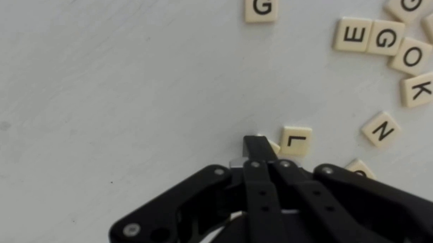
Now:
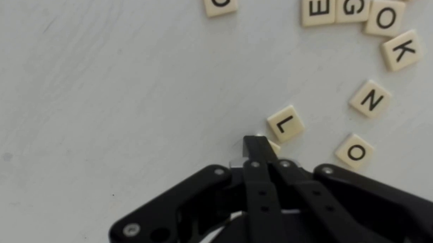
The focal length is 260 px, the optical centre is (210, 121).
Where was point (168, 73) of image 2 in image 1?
[193, 70]
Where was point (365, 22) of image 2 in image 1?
[393, 57]
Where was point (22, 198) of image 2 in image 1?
[12, 172]
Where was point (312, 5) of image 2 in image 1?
[348, 31]
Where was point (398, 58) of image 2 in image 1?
[415, 96]
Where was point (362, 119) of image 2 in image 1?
[369, 147]
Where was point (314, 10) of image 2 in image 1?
[348, 36]
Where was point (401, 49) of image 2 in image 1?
[419, 89]
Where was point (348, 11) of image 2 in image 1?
[380, 43]
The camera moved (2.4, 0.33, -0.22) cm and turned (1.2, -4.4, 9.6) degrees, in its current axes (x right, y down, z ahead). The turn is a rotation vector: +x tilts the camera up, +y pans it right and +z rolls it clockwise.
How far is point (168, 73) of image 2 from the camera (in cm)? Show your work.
Match in image 1: (193, 70)
Lens distortion: small
Without the rotation = (193, 70) rotated by (-1.2, 4.4, -9.6) degrees = (205, 78)
Disparity in x = 205 − 168 = 37 px
Pixels from centre = 205 − 210 = -5 px
Depth = (focal length × move right − pixels from centre × move ahead) / disparity = (260 × 2.4 − (-5) × (-0.22)) / 37 = (624 − 1.1) / 37 = 622.9 / 37 = 16.8 cm
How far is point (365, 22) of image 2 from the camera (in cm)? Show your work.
Match in image 1: (393, 57)
Lens distortion: small
Without the rotation = (393, 57) rotated by (-1.2, 4.4, -9.6) degrees = (409, 26)
Disparity in x = 409 − 365 = 44 px
Pixels from centre = 409 − 210 = 199 px
Depth = (focal length × move right − pixels from centre × move ahead) / disparity = (260 × 2.4 − 199 × (-0.22)) / 44 = (624 − (-43.78)) / 44 = 667.78 / 44 = 15.2 cm
